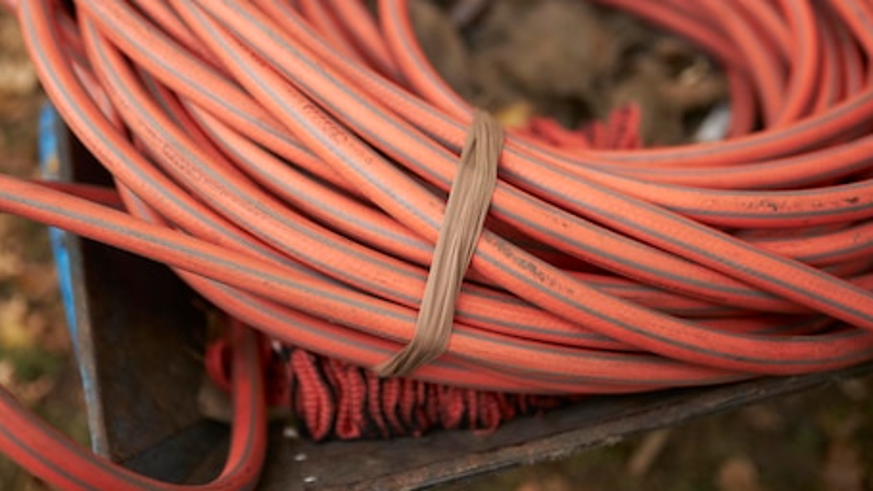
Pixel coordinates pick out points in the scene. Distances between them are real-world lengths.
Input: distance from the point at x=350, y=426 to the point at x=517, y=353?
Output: 10.7cm
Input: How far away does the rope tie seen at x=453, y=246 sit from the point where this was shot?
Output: 53.4cm
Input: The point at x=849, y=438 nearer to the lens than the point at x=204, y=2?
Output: no
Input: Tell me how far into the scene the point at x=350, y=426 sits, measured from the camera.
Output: 60.7cm
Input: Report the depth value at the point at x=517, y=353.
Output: 55.0cm
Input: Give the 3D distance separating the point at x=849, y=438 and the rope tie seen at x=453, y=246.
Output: 38.8cm
